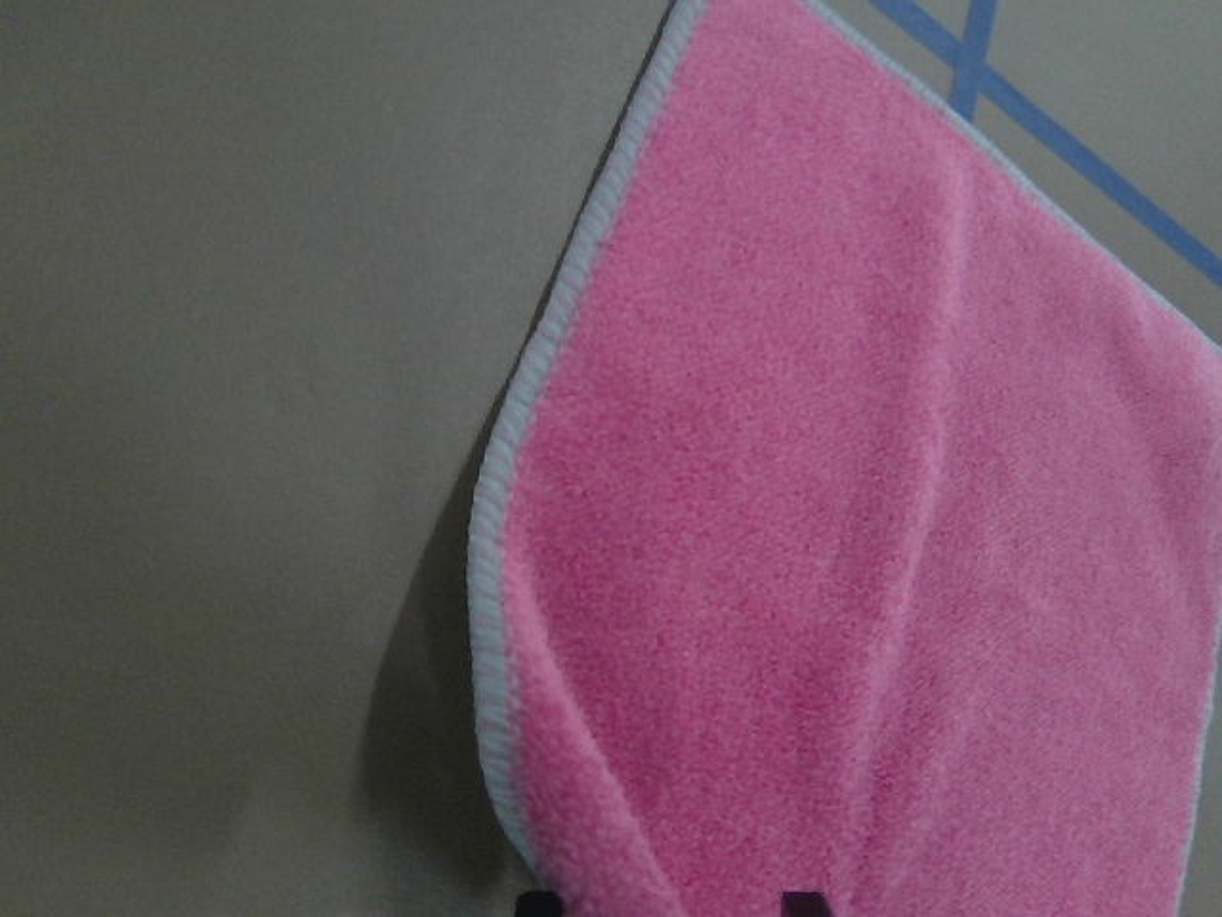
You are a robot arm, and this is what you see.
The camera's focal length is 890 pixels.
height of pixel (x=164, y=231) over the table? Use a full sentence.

Measured up from the table, pixel (x=164, y=231) is at 0.0 in.

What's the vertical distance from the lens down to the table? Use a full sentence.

The camera is 6.6 in above the table.

